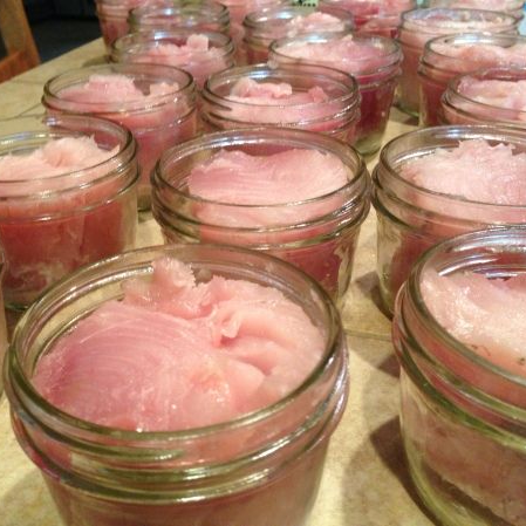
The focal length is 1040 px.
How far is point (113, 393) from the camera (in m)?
0.230
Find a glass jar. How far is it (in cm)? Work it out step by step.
Position in the image: (267, 224)
Edge pixels: (152, 177), (359, 226)
Size in the image = √((359 − 152)² + (226 − 177)²) = 213 px
Physical size ≈ 6.2 cm
Depth = focal length × physical size ÷ size in the image = 1040 × 6.2 ÷ 213 = 30.3 cm
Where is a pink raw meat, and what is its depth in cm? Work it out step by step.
Position in the image: (180, 353)
Edge pixels: (33, 378), (319, 332)
Size in the image = √((319 − 33)² + (378 − 332)²) = 290 px
Physical size ≈ 6.6 cm
Depth = focal length × physical size ÷ size in the image = 1040 × 6.6 ÷ 290 = 23.7 cm
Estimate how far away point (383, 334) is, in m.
0.325
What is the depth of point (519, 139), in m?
0.351
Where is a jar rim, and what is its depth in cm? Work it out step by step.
Position in the image: (129, 270)
Edge pixels: (12, 340), (340, 326)
Size in the image = √((340 − 12)² + (340 − 326)²) = 328 px
Physical size ≈ 8.0 cm
Depth = focal length × physical size ÷ size in the image = 1040 × 8.0 ÷ 328 = 25.4 cm
